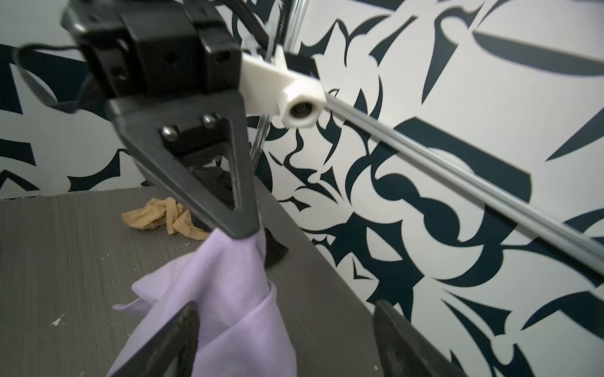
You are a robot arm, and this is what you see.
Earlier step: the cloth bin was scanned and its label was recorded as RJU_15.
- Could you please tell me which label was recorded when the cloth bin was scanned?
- The label was RJU_15.
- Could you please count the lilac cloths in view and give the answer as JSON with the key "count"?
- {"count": 1}
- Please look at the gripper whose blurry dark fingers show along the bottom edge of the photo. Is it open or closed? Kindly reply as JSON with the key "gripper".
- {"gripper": "open"}
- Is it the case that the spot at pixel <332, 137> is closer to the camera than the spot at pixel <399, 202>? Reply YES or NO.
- NO
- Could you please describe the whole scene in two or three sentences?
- A black robot gripper reaches in from the upper left, with its tip at the top of a raised lilac cloth. Below it is a dark greyish surface with a tan cloth and some dark fabric towards the back. The walls behind have a bold dark and white abstract pattern, and a metal rail runs diagonally on the right.
